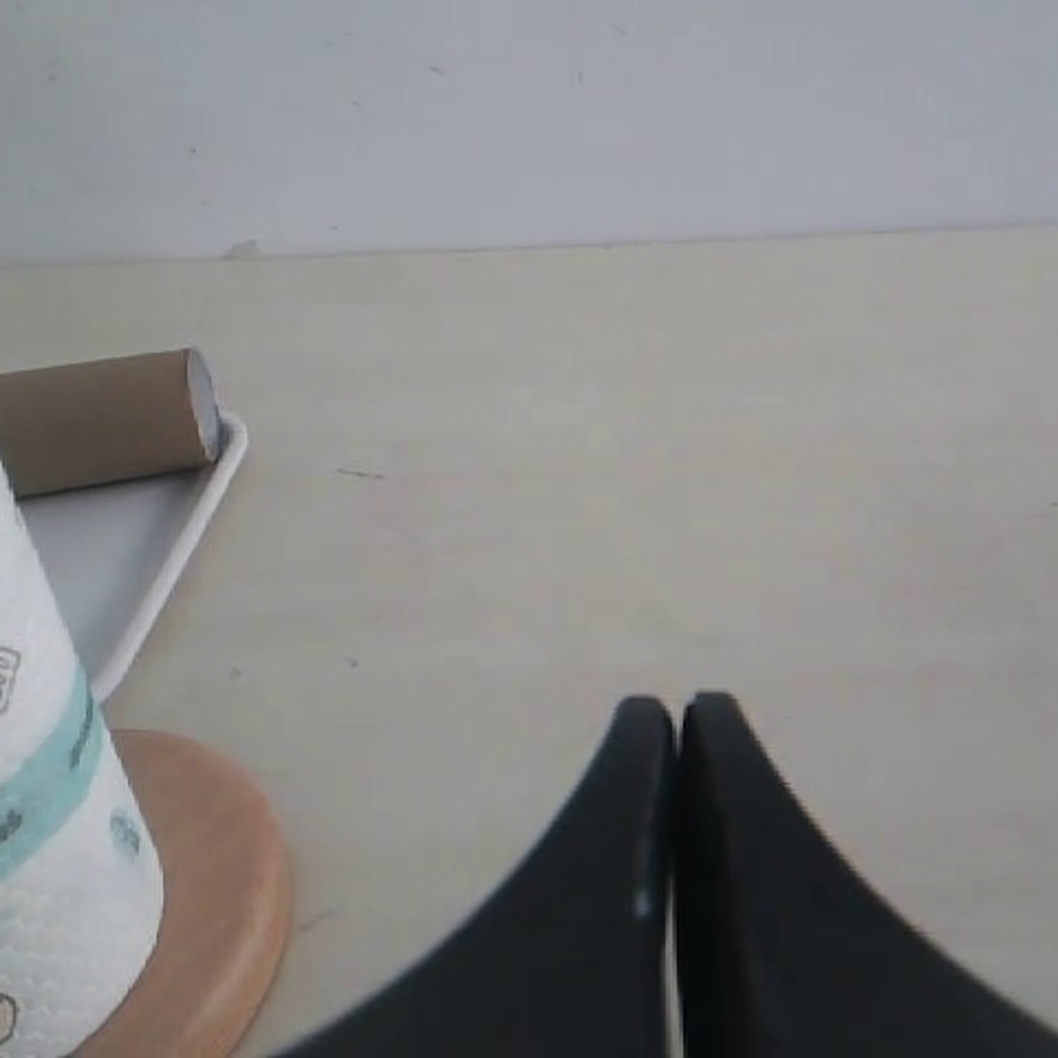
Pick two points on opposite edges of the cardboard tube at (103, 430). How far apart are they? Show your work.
True size ~ 4.9 cm
Edge pixels: (93, 362), (111, 482)
Apparent size = sqrt((111 - 93)**2 + (482 - 362)**2) = 121 px
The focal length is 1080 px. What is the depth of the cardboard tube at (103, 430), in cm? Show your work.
Distance from the camera = focal length * true size / apparent size = 1080 * 4.9 / 121 = 43.7 cm
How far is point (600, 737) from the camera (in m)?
0.338
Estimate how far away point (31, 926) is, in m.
0.216
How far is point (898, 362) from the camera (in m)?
0.533
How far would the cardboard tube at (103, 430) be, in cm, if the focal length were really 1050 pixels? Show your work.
Distance from the camera = focal length * true size / apparent size = 1050 * 4.9 / 121 = 42.5 cm
